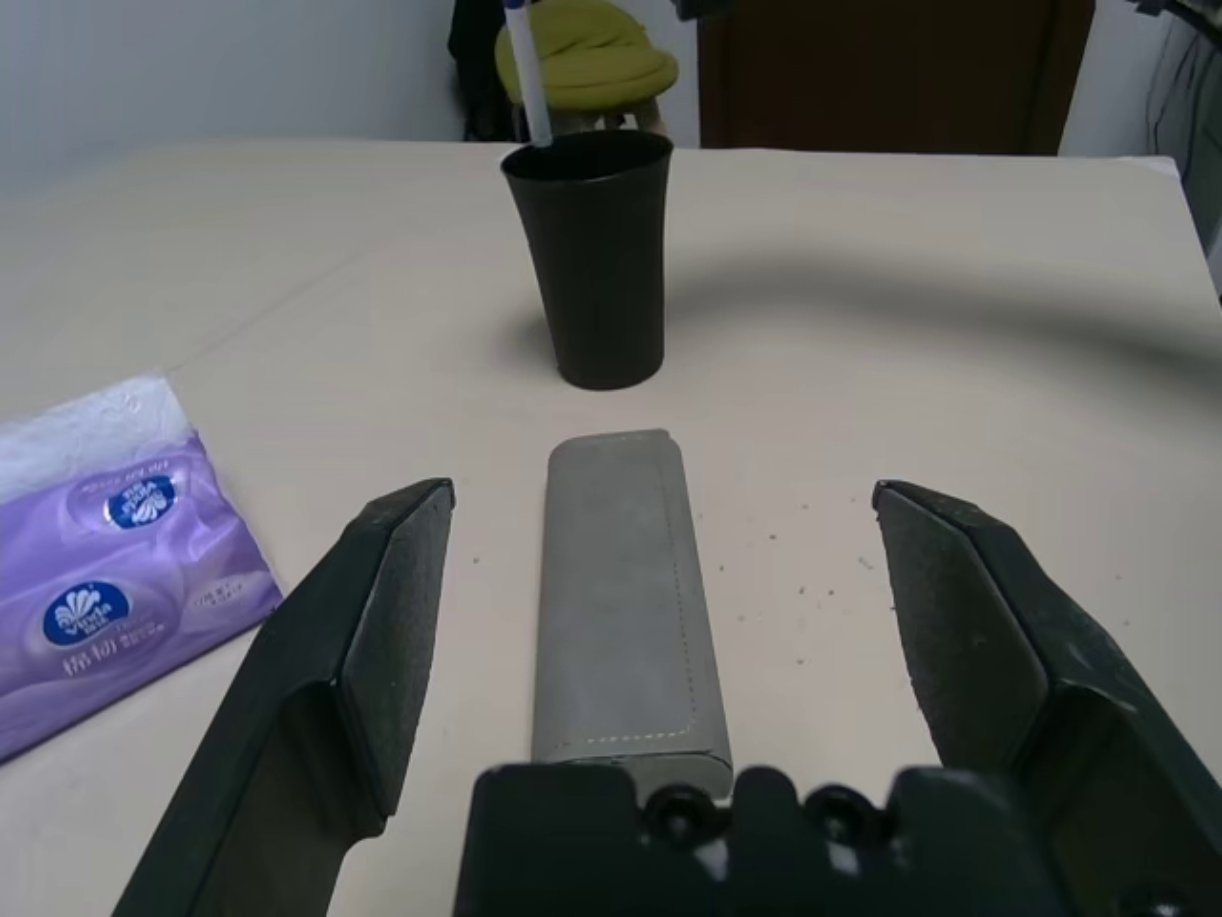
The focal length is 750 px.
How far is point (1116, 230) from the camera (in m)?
0.48
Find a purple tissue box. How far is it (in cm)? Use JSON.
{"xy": [134, 568], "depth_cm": 25.5}
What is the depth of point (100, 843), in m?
0.23
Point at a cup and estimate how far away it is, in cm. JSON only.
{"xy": [592, 190], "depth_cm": 32.3}
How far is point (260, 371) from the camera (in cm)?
46.7
